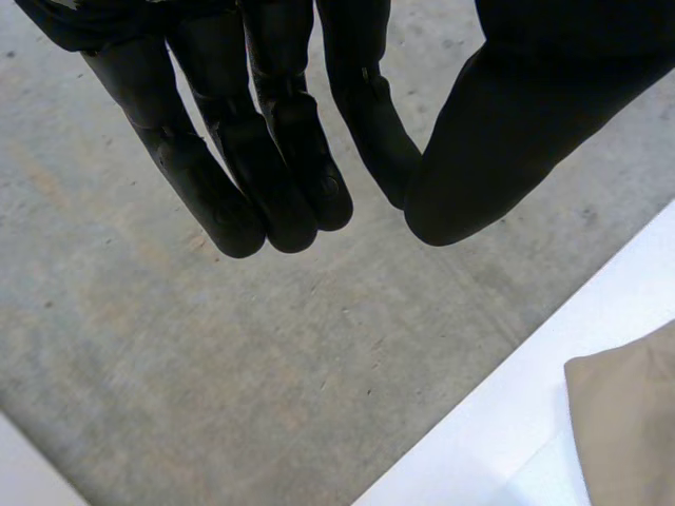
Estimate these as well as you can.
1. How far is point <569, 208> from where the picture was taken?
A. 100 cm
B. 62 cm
B
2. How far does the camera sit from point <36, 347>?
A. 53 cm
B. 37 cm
A
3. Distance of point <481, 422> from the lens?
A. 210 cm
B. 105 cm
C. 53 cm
C
